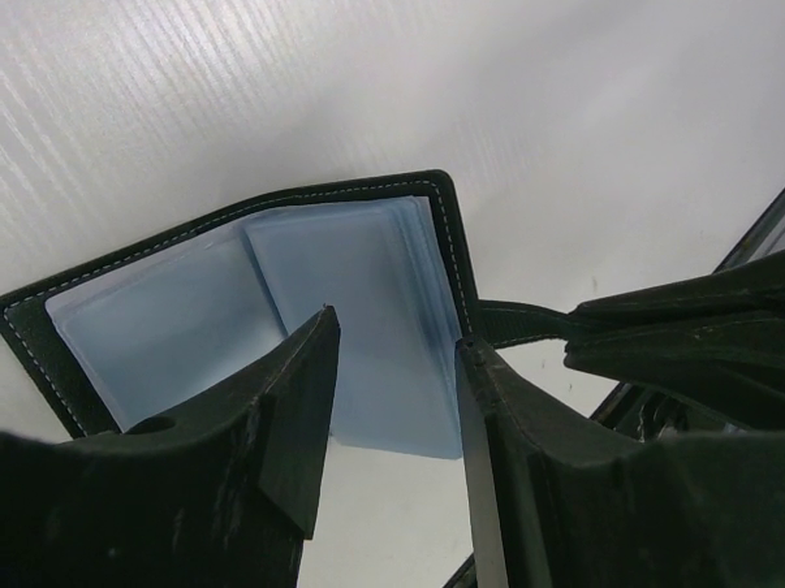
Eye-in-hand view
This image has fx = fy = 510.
- sideways offset of the wallet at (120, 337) from fingertips: 8.3cm left
- range to the wallet: 15.0cm
